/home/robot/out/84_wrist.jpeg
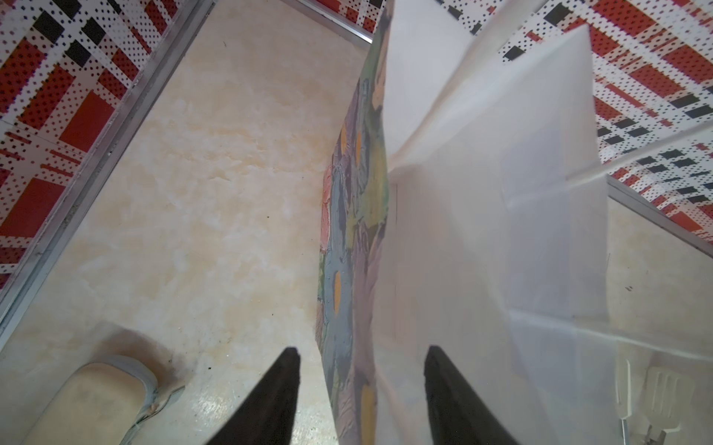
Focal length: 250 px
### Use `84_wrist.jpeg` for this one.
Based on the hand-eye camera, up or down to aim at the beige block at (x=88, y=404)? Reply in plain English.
That's a move down.

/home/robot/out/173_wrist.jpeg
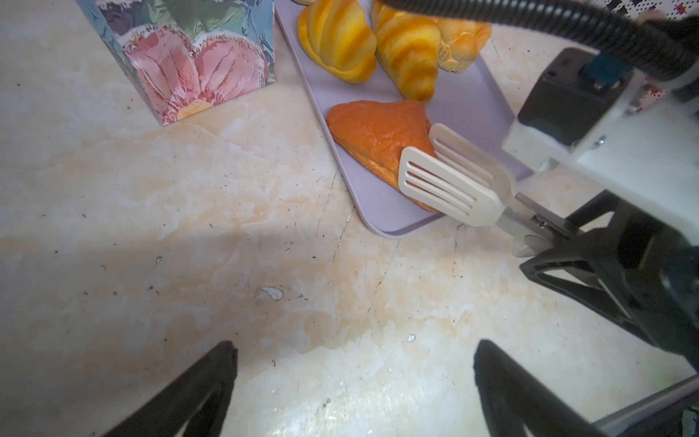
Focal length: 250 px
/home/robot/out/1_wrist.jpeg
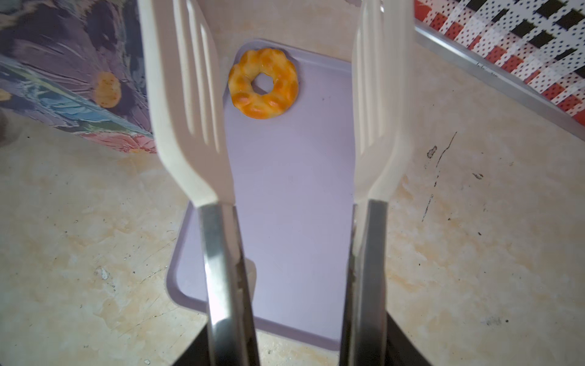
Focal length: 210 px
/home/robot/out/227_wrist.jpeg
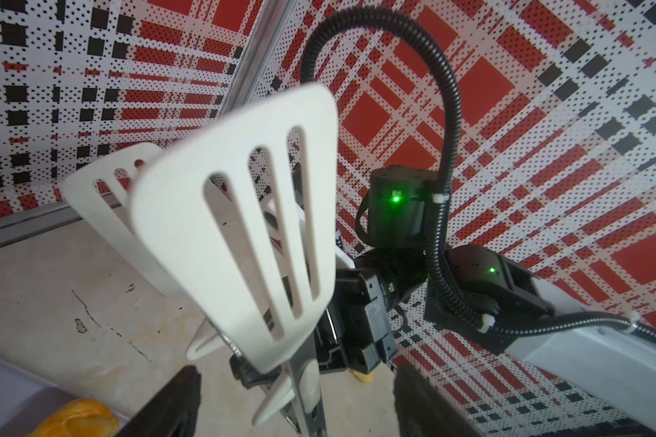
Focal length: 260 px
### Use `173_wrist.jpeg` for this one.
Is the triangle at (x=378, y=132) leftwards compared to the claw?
no

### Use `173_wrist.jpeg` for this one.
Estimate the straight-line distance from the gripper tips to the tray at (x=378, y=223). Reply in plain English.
I'd put it at 152 millimetres.

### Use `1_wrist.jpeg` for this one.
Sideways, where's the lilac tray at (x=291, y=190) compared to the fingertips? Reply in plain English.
Maybe 4 millimetres to the left.

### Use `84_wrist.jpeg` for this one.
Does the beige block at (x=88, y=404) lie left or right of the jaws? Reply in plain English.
Left, no doubt.

